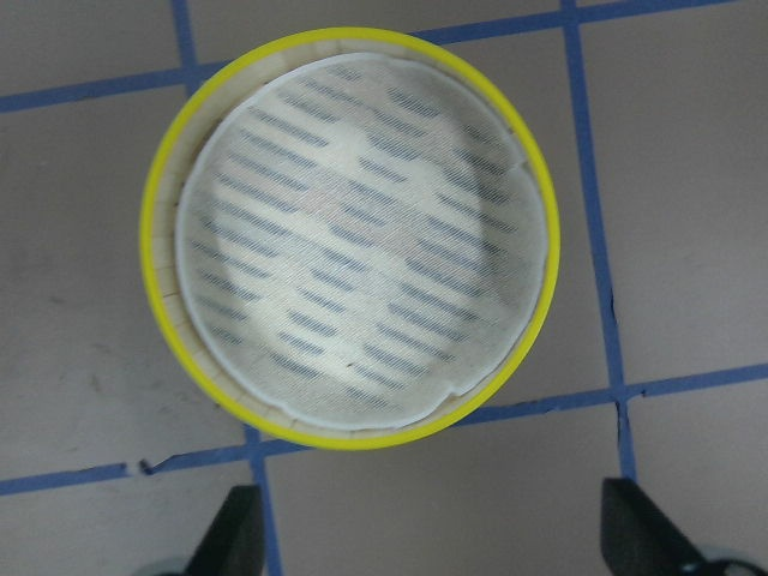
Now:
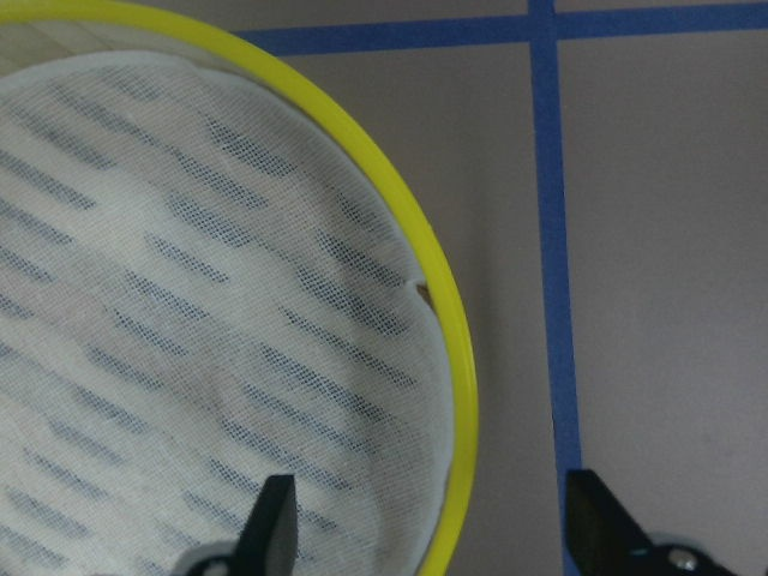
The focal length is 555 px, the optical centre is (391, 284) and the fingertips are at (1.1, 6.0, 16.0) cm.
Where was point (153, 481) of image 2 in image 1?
[371, 298]
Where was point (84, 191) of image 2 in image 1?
[323, 136]
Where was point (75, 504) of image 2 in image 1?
[327, 316]
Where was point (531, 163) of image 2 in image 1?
[568, 100]
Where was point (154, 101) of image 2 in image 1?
[360, 80]
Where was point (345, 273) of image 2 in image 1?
[471, 169]
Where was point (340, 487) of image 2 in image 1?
[477, 292]
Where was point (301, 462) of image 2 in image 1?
[454, 280]
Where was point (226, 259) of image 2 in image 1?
[404, 168]
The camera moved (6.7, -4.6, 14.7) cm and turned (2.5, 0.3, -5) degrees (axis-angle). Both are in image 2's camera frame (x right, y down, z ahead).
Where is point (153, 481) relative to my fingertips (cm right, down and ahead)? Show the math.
In image 1: (371, 298)
Lens distortion: small
With the camera's turn undone = (371, 298) rotated by (-2.5, -0.3, 5) degrees = (366, 320)
Parallax in x = 366 - 153 = 213 px
Pixels from centre = 366 - 391 = -25 px
Depth = (focal length * move right - pixels from centre * move ahead) / parallax = (555 * 6.7 - (-25) * 14.7) / 213 = (3718.5 - (-367.5)) / 213 = 4086 / 213 = 19.2 cm
Right of the camera = (x - centre x) * depth / focal length = (153 - 391) * 19.2 / 555 = -8.2 cm
Down from the camera = (y - centre y) * depth / focal length = (481 - 284) * 19.2 / 555 = 6.8 cm
From the fingertips = (right, down, depth) - fingertips = (-8.2, 6.8, 19.2) - (1.1, 6.0, 16.0) = (-9.3, 0.8, 3.2) cm
Would closing now pinch that exact spot? no
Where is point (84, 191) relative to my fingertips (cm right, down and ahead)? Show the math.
In image 1: (323, 136)
Lens distortion: small
With the camera's turn undone = (323, 136) rotated by (-2.5, -0.3, 5) degrees = (333, 156)
Parallax in x = 333 - 84 = 249 px
Pixels from centre = 333 - 391 = -58 px
Depth = (focal length * move right - pixels from centre * move ahead) / parallax = (555 * 6.7 - (-58) * 14.7) / 249 = (3718.5 - (-852.6)) / 249 = 4571.1 / 249 = 18.4 cm
Right of the camera = (x - centre x) * depth / focal length = (84 - 391) * 18.4 / 555 = -10.2 cm
Down from the camera = (y - centre y) * depth / focal length = (191 - 284) * 18.4 / 555 = -3.1 cm
From the fingertips = (right, down, depth) - fingertips = (-10.2, -3.1, 18.4) - (1.1, 6.0, 16.0) = (-11.3, -9.1, 2.4) cm
Would closing now pinch that exact spot? no
